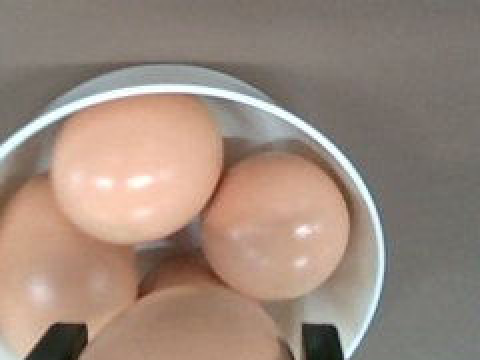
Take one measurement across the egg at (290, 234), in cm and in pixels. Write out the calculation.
Actual span: about 3.6 cm
Endpoints: (216, 195), (340, 260)
Span in the image = sqrt((340 - 216)^2 + (260 - 195)^2) = 140 px
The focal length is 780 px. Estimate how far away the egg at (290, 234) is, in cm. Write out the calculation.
Distance = focal length * actual span / span in the image = 780 * 3.6 / 140 = 20.1 cm
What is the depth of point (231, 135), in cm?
21.8
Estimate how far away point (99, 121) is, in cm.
19.5
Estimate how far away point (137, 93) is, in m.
0.198
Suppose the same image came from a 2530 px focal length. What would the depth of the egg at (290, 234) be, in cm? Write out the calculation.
Distance = focal length * actual span / span in the image = 2530 * 3.6 / 140 = 65.1 cm
